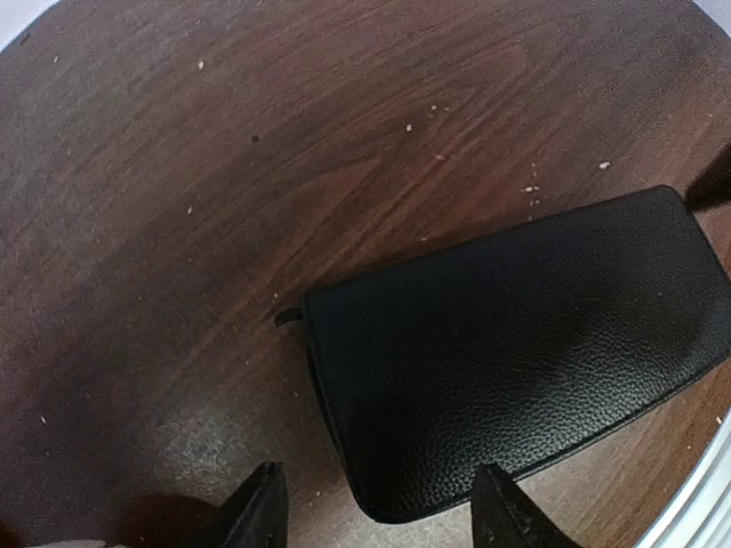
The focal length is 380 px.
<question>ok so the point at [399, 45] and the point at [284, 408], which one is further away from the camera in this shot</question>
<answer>The point at [399, 45].</answer>
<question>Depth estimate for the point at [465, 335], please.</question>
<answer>14.6 cm.</answer>
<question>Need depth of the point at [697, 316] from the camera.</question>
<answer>14.0 cm.</answer>
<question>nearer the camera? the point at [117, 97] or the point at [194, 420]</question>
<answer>The point at [194, 420].</answer>
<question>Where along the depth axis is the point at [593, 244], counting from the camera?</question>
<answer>15.9 cm.</answer>
